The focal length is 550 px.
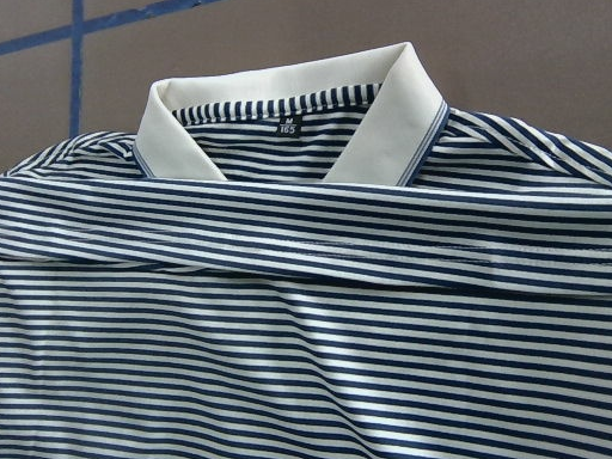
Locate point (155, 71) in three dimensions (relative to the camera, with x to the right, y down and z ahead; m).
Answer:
(-0.096, -0.102, 0.359)

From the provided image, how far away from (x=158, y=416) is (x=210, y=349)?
0.052m

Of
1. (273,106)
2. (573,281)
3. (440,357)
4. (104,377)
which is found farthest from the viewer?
(104,377)

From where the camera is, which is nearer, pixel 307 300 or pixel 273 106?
pixel 307 300

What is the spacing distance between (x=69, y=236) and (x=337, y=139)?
6.50 inches

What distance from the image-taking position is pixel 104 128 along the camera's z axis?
370mm

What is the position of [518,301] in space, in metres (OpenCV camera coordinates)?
(0.096, 0.033, 0.248)

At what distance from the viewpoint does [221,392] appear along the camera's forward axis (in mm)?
297

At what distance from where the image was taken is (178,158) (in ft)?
1.039

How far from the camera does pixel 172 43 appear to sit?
356 millimetres

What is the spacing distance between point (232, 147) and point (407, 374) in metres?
0.155

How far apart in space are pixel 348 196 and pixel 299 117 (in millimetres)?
60

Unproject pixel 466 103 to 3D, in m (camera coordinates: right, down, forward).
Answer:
(0.084, -0.066, 0.283)

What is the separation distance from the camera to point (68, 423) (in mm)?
331

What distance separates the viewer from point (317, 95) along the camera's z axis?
0.963 feet

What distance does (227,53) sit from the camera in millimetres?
340

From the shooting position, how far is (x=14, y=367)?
0.341 m

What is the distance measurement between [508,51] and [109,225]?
0.776ft

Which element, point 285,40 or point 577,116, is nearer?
point 577,116

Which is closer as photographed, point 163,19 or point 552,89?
point 552,89

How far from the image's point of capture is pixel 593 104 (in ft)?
0.854

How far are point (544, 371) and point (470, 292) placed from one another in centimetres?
4.7

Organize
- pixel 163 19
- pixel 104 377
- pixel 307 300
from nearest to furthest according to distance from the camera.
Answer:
pixel 307 300 → pixel 104 377 → pixel 163 19
